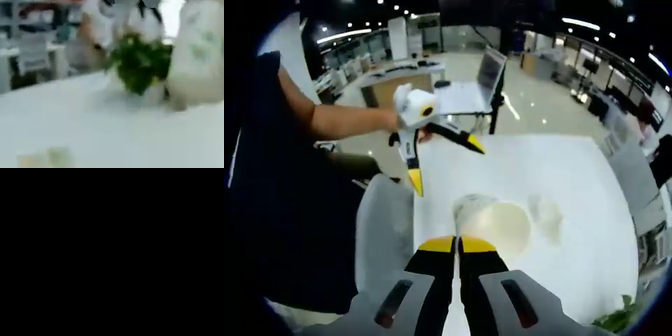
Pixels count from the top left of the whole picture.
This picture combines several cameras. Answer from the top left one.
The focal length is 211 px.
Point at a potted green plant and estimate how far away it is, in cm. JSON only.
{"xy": [138, 61], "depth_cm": 79.5}
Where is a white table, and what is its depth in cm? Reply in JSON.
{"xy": [90, 116], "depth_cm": 80.0}
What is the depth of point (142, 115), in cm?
83.3
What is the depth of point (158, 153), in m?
0.58
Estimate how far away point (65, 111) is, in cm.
82.7
